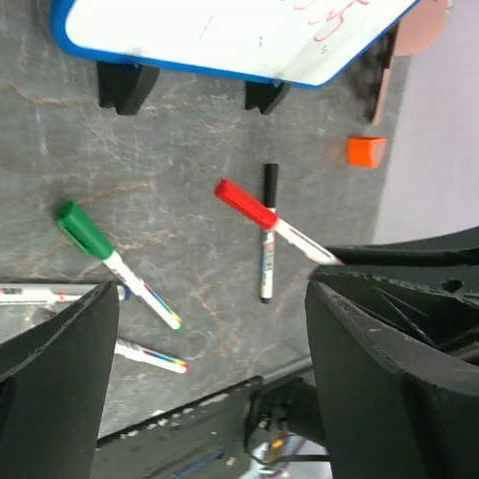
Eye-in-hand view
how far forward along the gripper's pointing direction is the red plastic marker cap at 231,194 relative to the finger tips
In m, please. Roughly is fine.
roughly 0.10 metres
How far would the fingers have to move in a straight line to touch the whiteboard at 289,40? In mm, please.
roughly 222 millimetres
